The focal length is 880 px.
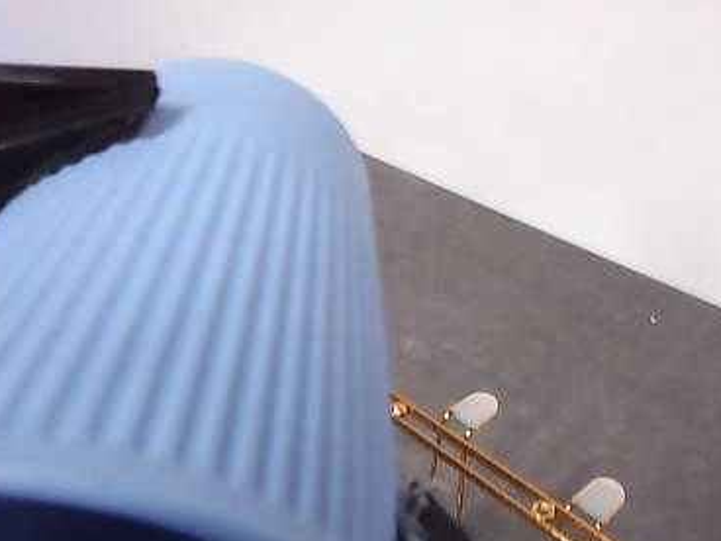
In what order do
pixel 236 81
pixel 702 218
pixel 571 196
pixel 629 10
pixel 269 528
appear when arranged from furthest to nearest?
pixel 571 196 > pixel 702 218 > pixel 629 10 > pixel 236 81 > pixel 269 528

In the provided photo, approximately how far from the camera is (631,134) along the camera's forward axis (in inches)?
30.10

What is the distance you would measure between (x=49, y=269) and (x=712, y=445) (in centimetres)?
62.9

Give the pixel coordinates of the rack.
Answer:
[580, 528]

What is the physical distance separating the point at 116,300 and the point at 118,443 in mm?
24

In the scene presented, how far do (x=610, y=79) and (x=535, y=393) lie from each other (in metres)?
0.275

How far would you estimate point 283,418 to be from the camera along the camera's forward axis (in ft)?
0.328

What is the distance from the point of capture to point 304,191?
0.479 ft

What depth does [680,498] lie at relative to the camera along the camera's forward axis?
608 millimetres

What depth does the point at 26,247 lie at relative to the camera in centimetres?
12.1

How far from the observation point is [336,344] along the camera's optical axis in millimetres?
119

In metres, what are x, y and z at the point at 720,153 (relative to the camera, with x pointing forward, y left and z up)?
(0.723, -0.294, 0.095)

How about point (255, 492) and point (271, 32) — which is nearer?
point (255, 492)

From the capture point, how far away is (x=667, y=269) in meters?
0.808

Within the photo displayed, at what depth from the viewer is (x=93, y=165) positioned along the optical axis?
0.143m

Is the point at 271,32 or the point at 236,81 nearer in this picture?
the point at 236,81

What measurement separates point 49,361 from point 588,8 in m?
0.710

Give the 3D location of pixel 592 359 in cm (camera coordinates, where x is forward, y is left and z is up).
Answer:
(72.5, -19.4, -7.4)
